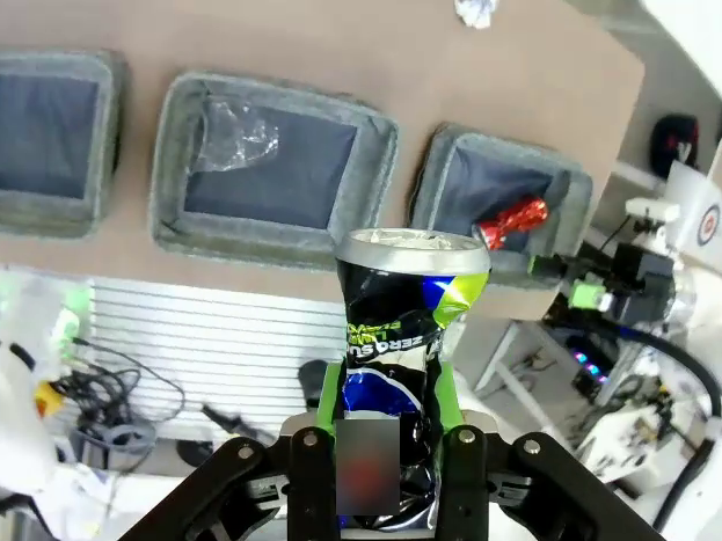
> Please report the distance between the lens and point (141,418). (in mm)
Roughly 860 mm from the viewpoint.
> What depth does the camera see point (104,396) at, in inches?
Approximately 31.2 in.
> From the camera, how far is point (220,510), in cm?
Maybe 8.7 cm.
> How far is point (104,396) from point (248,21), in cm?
It's about 81.1 cm.
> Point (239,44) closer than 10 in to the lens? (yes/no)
No.
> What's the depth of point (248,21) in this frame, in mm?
I'd say 447 mm.
